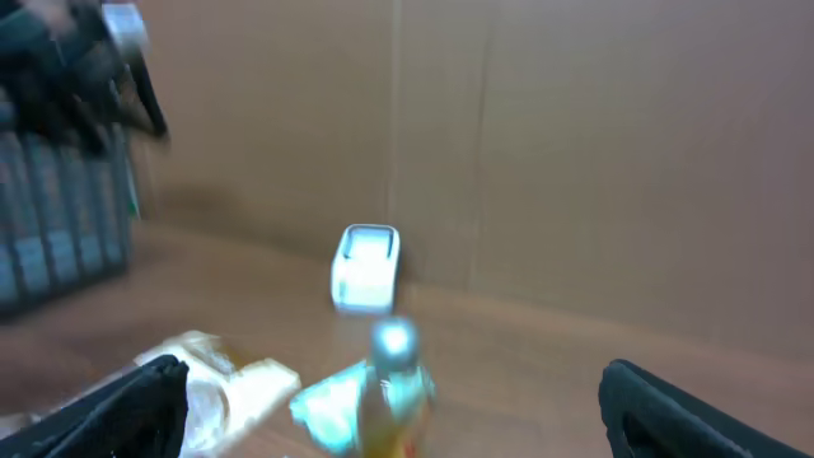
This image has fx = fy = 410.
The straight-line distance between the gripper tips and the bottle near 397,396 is 17.7 cm.
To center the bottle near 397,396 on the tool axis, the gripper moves 0.4 cm to the left and 13.2 cm down.
